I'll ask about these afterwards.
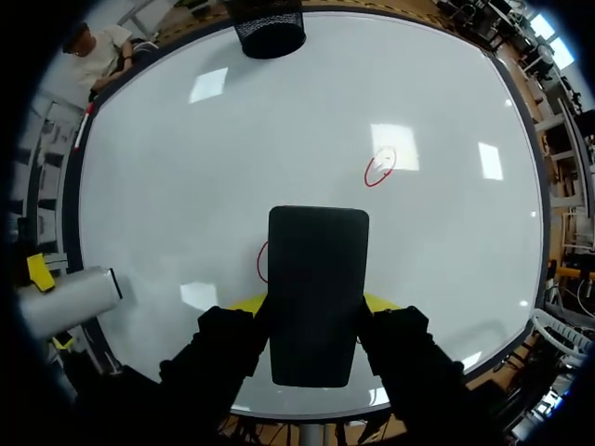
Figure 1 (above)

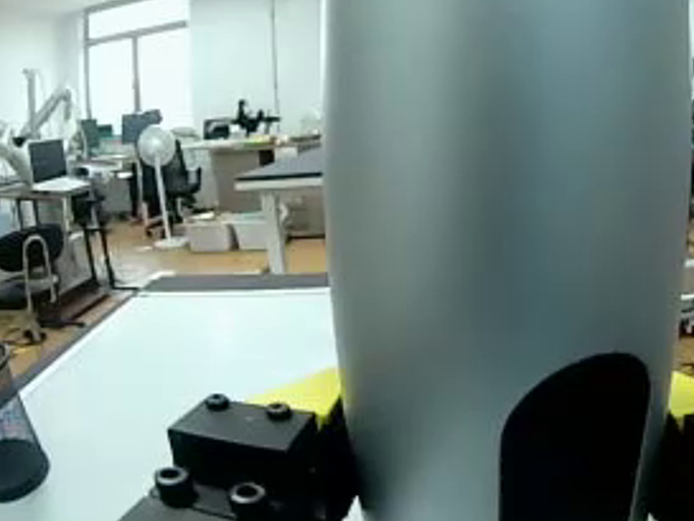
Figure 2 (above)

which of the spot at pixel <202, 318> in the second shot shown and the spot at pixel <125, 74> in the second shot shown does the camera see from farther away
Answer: The spot at pixel <125, 74> in the second shot shown.
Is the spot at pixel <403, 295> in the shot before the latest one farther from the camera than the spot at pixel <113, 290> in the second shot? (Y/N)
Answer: N.
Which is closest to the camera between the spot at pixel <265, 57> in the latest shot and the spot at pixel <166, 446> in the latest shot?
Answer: The spot at pixel <166, 446> in the latest shot.
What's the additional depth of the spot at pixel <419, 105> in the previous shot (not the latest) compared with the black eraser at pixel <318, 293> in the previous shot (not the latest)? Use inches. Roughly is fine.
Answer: Roughly 3 inches.
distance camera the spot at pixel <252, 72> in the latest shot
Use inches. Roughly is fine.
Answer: Roughly 209 inches.
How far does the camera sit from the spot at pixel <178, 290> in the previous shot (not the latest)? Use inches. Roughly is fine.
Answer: Roughly 7 inches.
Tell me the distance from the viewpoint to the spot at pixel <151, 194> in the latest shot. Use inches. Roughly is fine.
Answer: Roughly 185 inches.
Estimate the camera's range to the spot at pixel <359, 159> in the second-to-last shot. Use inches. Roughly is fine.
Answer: Roughly 7 inches.
